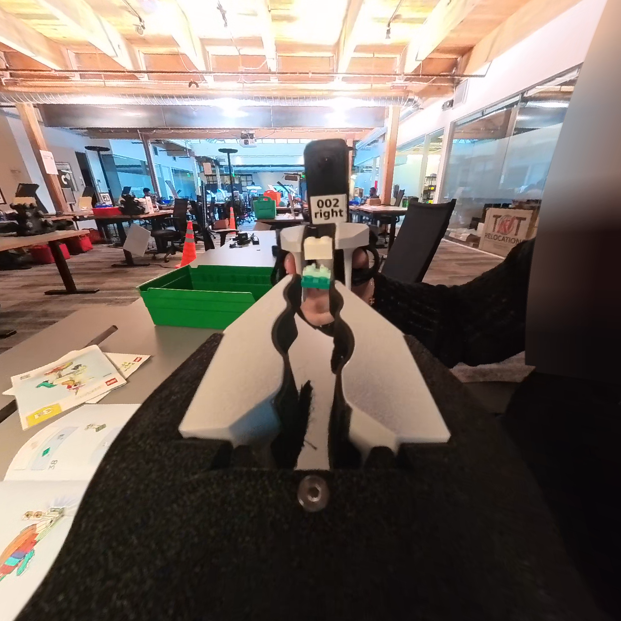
The camera is separated from the green bin at 197,301 by 59.8 centimeters.
The grey table at 139,335 is at a depth of 60.9 centimeters.
The distance from the camera to pixel 421,291 minus the distance to pixel 612,620 comes out to 21.0 centimeters.
In the depth comparison of the white brick at 318,248 and pixel 441,282, the closer one is the white brick at 318,248.
The distance of the green bin at 197,301 from the white brick at 318,248 is about 51.8 centimeters.
Looking at pixel 436,389 and pixel 35,103, what sits nearer the lens is pixel 436,389.
Looking at pixel 494,163 and pixel 600,465, the one further back is pixel 494,163.
